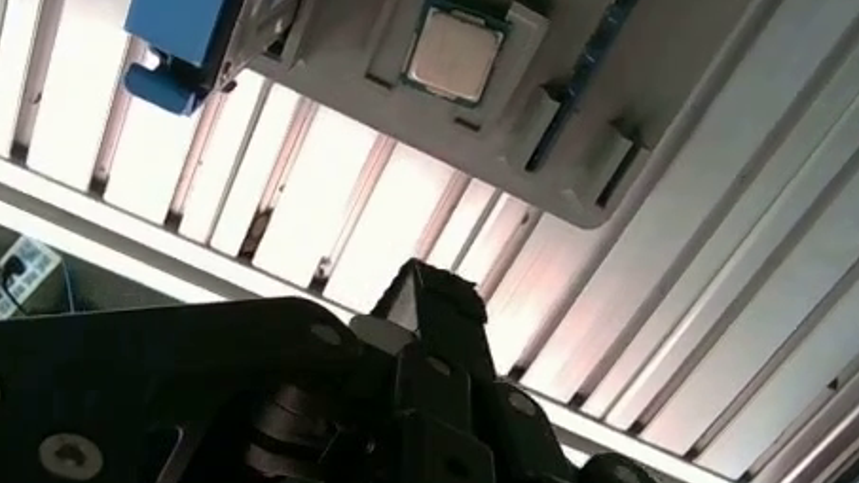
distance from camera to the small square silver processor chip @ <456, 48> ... 12 inches
